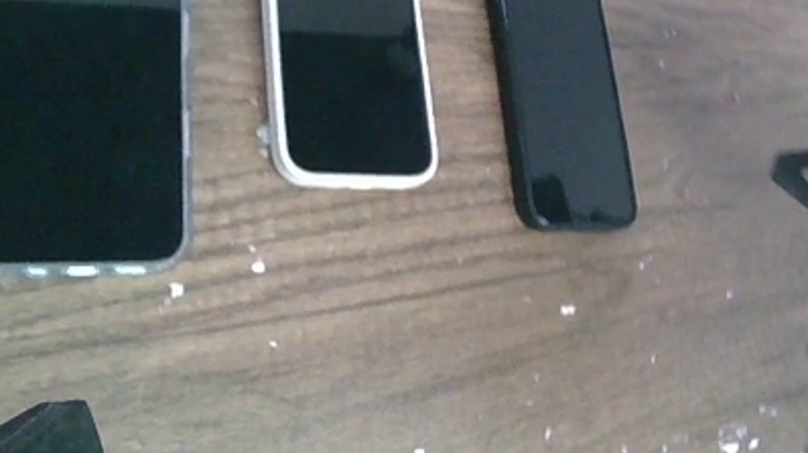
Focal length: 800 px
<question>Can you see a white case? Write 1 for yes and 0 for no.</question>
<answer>1</answer>
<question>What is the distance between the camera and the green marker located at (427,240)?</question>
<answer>No green marker visible.</answer>
